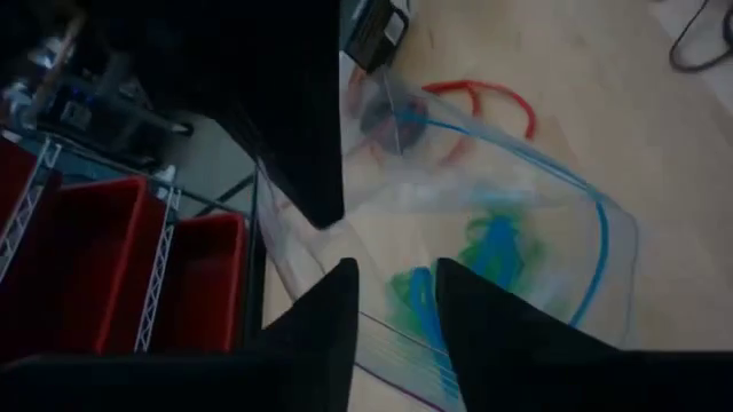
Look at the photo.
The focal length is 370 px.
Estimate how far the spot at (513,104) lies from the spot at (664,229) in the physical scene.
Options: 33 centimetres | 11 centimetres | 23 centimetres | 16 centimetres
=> 16 centimetres
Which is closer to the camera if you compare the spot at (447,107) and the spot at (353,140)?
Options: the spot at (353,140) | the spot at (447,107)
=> the spot at (447,107)
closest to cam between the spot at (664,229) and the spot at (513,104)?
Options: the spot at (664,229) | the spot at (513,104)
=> the spot at (664,229)
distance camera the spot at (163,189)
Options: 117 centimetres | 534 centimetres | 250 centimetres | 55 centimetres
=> 117 centimetres
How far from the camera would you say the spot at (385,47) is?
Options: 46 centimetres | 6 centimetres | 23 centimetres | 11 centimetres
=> 46 centimetres
